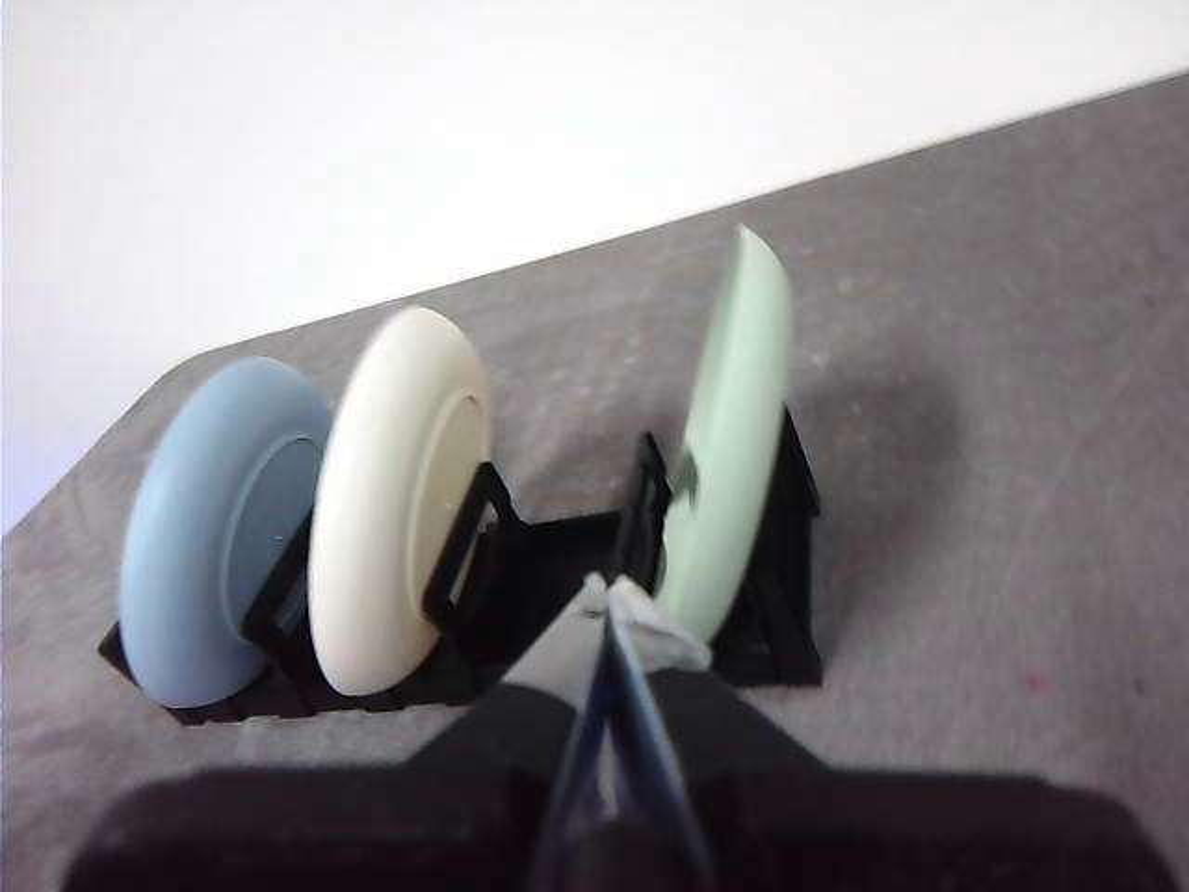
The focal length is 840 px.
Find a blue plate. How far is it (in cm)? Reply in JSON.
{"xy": [225, 497], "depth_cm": 42.2}
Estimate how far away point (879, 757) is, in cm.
34.3
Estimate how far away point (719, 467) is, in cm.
28.1
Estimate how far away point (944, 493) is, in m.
0.43
